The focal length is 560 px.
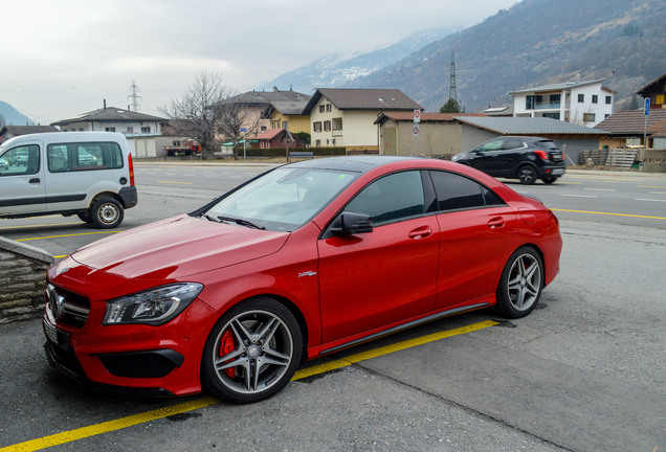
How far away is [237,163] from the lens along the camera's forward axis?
4862 centimetres

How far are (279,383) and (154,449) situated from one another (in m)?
0.88

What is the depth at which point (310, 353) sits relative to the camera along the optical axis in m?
3.80

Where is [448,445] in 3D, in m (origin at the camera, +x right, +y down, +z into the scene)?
(0.63, 1.19, 3.02)

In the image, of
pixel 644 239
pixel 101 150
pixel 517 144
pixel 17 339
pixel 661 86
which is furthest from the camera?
pixel 661 86

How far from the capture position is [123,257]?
359 centimetres

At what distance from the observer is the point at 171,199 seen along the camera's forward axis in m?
17.3

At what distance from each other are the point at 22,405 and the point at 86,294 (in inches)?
35.1

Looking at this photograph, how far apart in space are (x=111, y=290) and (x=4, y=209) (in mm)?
8925

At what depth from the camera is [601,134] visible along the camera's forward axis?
3872cm

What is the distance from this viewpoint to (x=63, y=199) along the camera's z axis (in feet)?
36.4

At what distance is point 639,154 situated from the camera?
31.0 m

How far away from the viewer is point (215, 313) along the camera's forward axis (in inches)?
129

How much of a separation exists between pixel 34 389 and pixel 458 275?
10.7 feet

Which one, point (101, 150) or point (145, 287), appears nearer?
point (145, 287)

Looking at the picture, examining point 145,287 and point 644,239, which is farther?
point 644,239

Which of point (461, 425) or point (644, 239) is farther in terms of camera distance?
point (644, 239)

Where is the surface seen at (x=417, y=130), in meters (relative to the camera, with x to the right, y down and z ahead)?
(4.04, -4.59, 26.62)

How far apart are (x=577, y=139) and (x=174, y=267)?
4062cm

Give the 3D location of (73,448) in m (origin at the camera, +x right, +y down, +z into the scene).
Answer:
(-1.39, 1.20, 2.99)

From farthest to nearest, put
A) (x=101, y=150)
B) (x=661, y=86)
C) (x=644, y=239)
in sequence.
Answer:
1. (x=661, y=86)
2. (x=101, y=150)
3. (x=644, y=239)

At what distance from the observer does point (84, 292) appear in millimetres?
3303

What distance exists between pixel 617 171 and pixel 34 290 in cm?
3076
